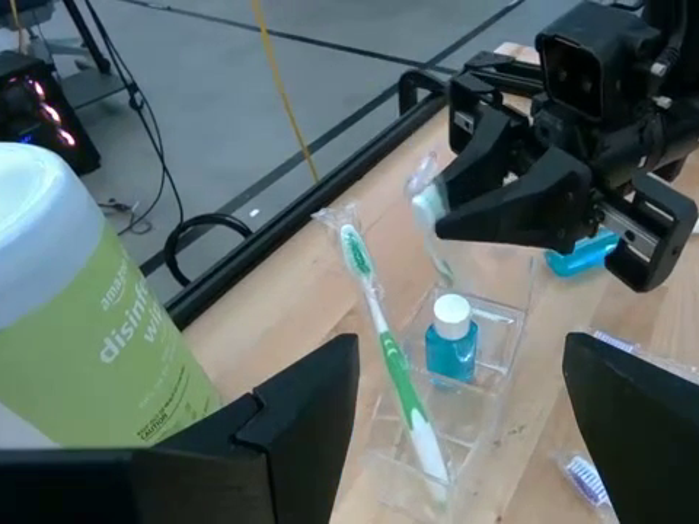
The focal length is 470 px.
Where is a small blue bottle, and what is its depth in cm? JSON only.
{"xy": [452, 329], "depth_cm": 31.1}
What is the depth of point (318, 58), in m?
2.943
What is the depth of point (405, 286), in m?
0.435
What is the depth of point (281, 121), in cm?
242.4
